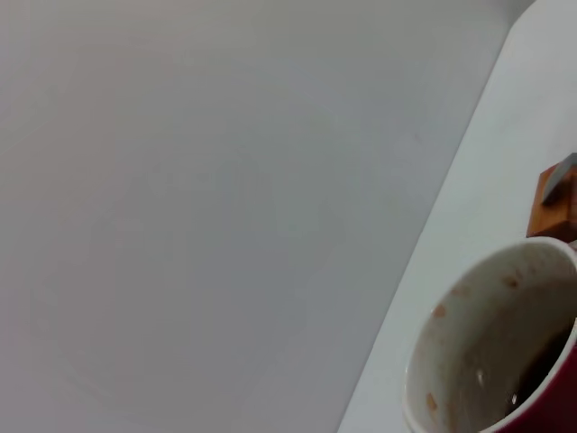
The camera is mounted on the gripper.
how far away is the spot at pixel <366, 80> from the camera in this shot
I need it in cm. Close to 54 centimeters.
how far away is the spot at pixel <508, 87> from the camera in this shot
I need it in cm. Close to 54 centimeters.
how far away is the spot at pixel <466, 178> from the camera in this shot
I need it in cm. Close to 52 centimeters.
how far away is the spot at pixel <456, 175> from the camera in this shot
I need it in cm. Close to 54 centimeters.
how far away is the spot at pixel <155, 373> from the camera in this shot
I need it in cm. Close to 43 centimeters.
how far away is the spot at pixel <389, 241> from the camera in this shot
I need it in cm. Close to 53 centimeters.
